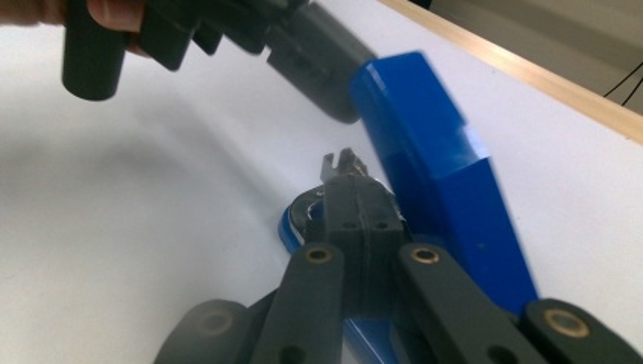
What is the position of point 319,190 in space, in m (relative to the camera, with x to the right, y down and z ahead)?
(-0.001, 0.004, 0.162)

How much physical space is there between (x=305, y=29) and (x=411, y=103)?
0.139 feet

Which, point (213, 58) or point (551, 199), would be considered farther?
point (213, 58)

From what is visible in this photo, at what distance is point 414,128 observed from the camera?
0.100 m

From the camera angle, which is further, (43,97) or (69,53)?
(43,97)

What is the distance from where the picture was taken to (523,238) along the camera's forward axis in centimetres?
17.1

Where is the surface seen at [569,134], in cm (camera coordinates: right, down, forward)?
(18.3, -3.5, 24.0)

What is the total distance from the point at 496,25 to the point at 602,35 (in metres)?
0.340

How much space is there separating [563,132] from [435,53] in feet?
0.436

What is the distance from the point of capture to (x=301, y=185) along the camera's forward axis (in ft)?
0.604

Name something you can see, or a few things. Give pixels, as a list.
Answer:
- metal staple rail (341, 172)

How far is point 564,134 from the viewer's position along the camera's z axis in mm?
240

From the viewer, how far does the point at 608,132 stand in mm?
245

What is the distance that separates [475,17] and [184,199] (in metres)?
1.494

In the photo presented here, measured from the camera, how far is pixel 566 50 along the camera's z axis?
113.4 cm

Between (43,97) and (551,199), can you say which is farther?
(43,97)

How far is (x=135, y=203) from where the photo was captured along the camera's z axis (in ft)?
0.543

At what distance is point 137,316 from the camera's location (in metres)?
0.129
